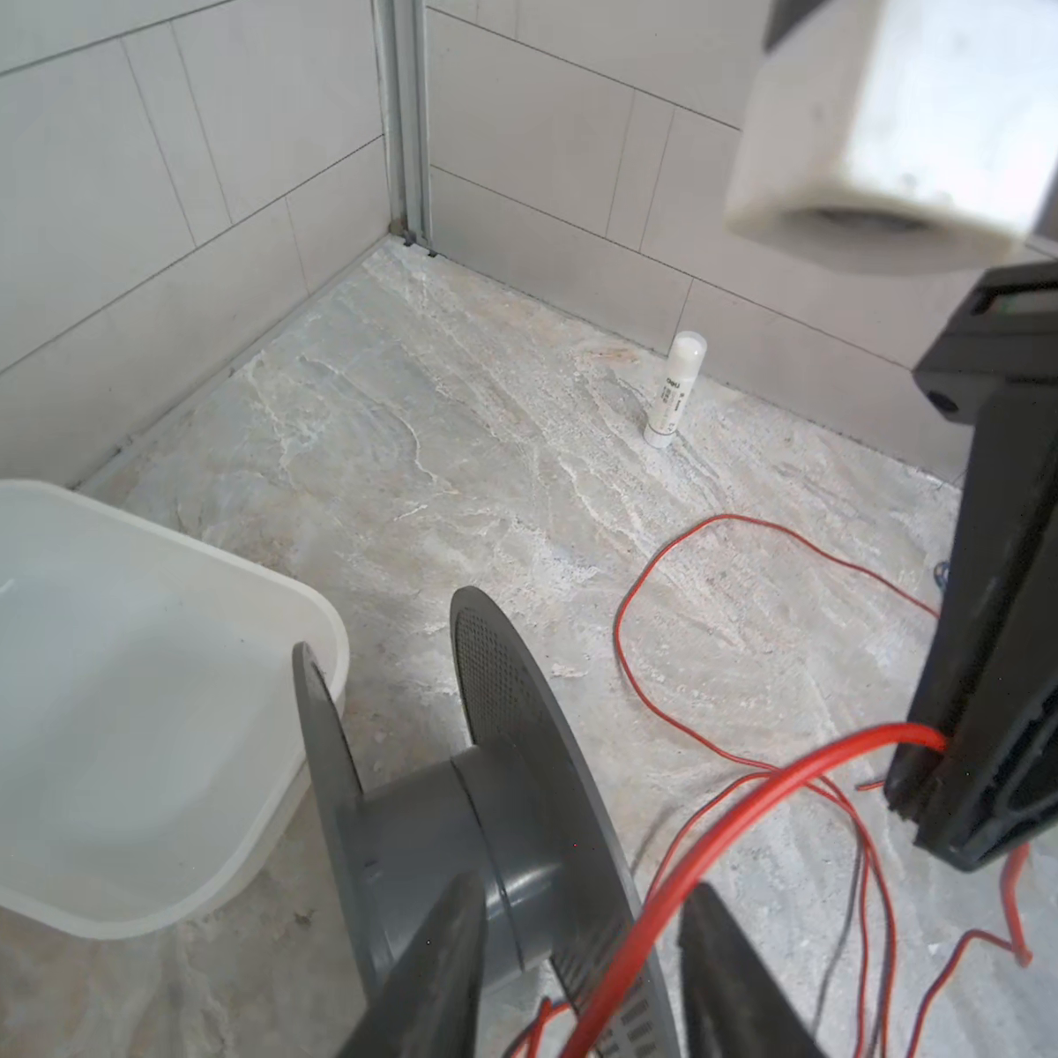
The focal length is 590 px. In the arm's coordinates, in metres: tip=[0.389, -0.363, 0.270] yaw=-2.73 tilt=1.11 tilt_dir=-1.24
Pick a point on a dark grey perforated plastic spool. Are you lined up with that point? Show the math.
Dark grey perforated plastic spool: at (500, 813)
Where the gripper would land if lowered straight down: (497, 995)
Gap right in the image ≈ -0.010 m
Gap up in the image ≈ 0.042 m
Image right, in the arm's axes = (cos(yaw), sin(yaw)) = (cos(-2.73), sin(-2.73)) = (-0.916, -0.400)
Image up, in the arm's axes = (-sin(yaw), cos(yaw)) = (0.400, -0.916)
Move = gap right · image right + gap up · image up = -0.010 · (-0.916, -0.400) + 0.042 · (0.400, -0.916) = (0.026, -0.034) m
New position = tip + move = (0.389, -0.363) + (0.026, -0.034) = (0.415, -0.397) m
Length of the move = √(0.026² + (-0.034)²) = 0.043 m
Lined up (within 0.02 m)? 0.043 ≥ 0.02, so no
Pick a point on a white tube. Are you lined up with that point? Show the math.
White tube: at (689, 346)
Where the gripper would land if lowered straight down: (497, 995)
Gap right in the image ≈ 0.111 m
Gap up in the image ≈ 0.375 m
Image right, in the arm's axes = (cos(yaw), sin(yaw)) = (cos(-2.73), sin(-2.73)) = (-0.916, -0.400)
Image up, in the arm's axes = (-sin(yaw), cos(yaw)) = (0.400, -0.916)
Move = gap right · image right + gap up · image up = 0.111 · (-0.916, -0.400) + 0.375 · (0.400, -0.916) = (0.048, -0.388) m
New position = tip + move = (0.389, -0.363) + (0.048, -0.388) = (0.437, -0.751) m
Length of the move = √(0.048² + (-0.388)²) = 0.391 m
Lined up (within 0.02 m)? 0.391 ≥ 0.02, so no
